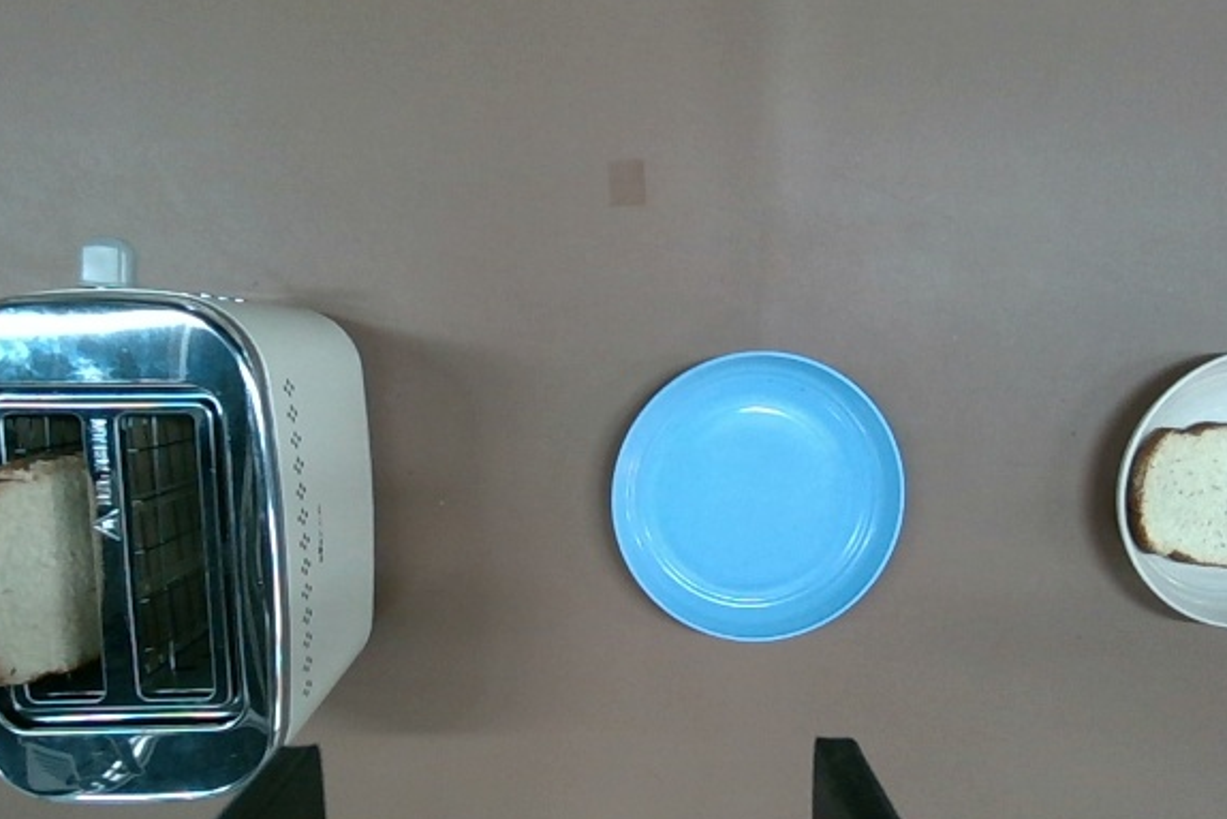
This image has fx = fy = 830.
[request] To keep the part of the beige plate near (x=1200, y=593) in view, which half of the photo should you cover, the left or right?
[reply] left
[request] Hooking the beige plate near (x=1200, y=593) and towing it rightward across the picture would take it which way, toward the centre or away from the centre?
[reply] away from the centre
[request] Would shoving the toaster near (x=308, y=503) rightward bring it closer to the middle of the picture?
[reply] yes
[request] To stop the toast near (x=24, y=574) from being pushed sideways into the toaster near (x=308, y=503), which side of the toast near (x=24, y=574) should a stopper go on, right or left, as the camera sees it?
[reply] right
